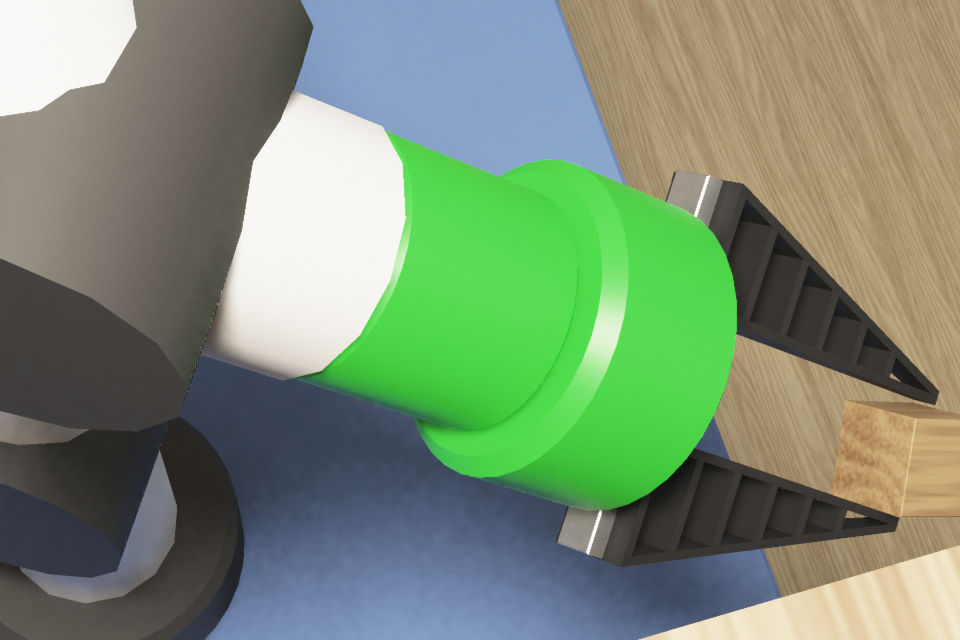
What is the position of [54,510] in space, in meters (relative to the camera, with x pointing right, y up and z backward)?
(-0.140, -0.063, -0.838)

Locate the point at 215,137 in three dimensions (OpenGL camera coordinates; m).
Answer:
(-0.056, 0.039, -0.537)

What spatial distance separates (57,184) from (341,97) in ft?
1.98

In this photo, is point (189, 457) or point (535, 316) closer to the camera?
point (535, 316)

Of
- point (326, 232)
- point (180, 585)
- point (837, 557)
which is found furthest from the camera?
point (837, 557)

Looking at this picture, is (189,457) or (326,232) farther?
(189,457)

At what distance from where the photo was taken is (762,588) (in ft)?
3.31

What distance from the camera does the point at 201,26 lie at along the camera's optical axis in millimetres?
537

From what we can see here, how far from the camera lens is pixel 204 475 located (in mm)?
995

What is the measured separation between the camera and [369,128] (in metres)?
0.59

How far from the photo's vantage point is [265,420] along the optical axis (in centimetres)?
104.3

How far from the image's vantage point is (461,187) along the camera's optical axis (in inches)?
23.62

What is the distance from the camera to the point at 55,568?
0.89m

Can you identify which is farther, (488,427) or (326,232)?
(488,427)

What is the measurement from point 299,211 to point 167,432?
1.493ft

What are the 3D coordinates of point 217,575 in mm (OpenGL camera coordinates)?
(-101, -98, -979)

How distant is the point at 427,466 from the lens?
3.392 feet

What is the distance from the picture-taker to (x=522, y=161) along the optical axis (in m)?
1.10

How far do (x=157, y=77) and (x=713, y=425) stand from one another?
21.49 inches

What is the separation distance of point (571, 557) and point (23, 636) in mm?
217

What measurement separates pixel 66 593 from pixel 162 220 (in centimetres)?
46.9

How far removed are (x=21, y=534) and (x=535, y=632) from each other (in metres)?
0.23

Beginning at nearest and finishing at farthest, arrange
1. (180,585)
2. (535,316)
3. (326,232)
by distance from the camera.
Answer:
(326,232) → (535,316) → (180,585)
